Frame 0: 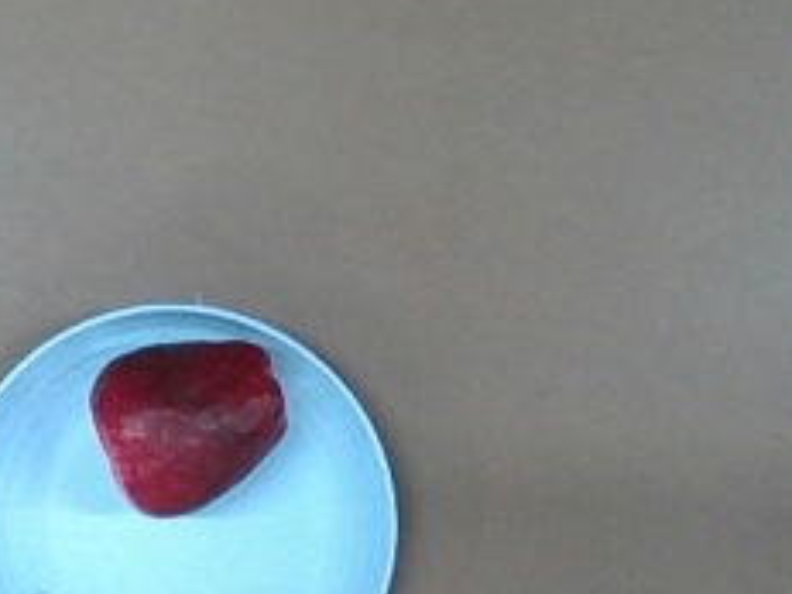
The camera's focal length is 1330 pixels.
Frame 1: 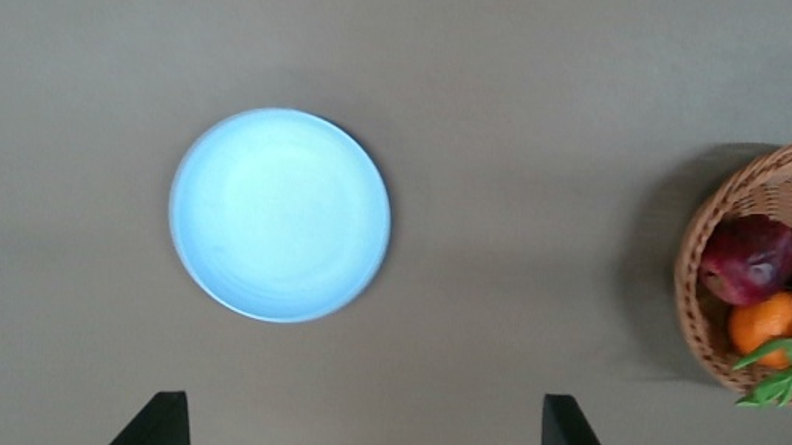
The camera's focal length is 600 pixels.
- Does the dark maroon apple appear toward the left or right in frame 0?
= left
